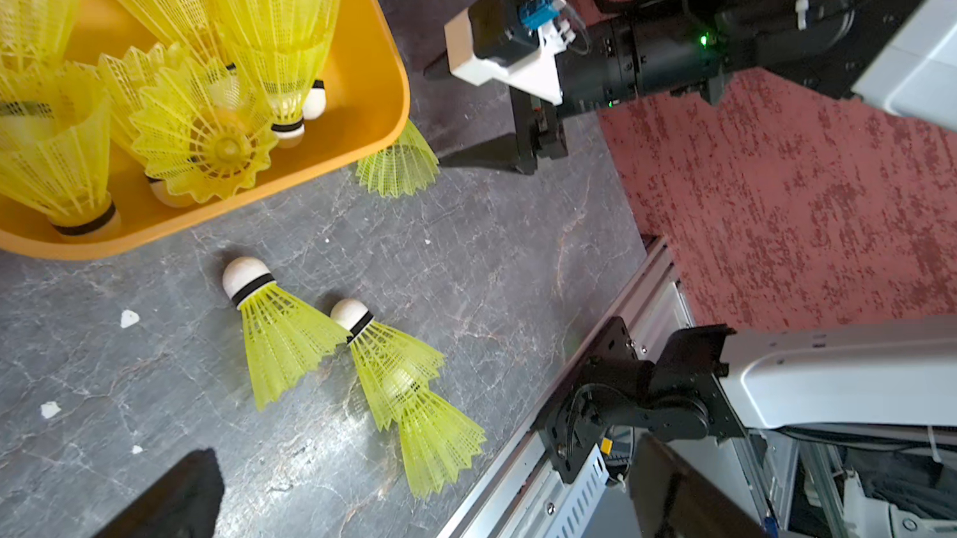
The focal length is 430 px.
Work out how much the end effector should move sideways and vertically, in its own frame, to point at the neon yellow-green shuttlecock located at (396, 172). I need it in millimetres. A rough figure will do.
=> left 25 mm / down 39 mm
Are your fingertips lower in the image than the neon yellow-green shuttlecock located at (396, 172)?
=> yes
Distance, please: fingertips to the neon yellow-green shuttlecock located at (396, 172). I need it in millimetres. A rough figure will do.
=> 282 mm
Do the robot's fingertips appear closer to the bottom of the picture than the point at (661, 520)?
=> no
